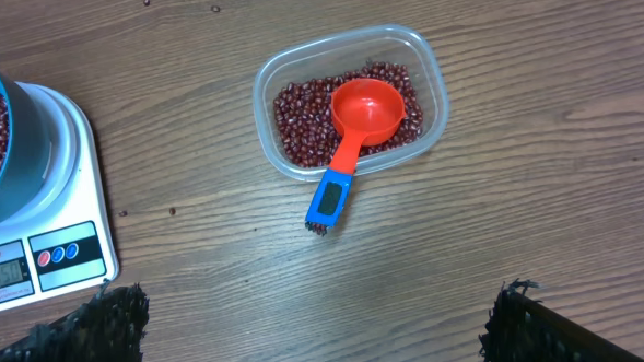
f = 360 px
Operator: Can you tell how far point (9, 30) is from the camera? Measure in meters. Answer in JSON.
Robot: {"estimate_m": 0.400}
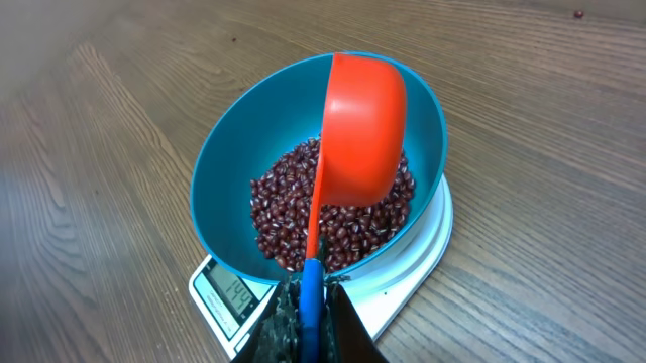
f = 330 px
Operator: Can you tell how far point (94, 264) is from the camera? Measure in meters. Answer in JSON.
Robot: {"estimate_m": 0.364}
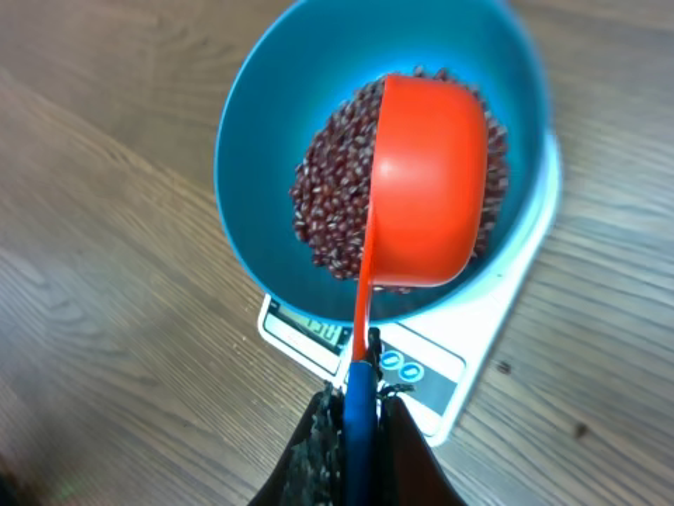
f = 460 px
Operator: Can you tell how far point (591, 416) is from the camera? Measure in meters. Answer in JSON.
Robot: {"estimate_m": 0.242}
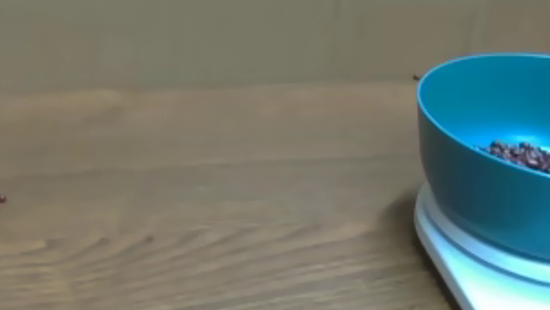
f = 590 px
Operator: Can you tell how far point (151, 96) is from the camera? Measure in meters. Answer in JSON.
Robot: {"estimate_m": 0.585}
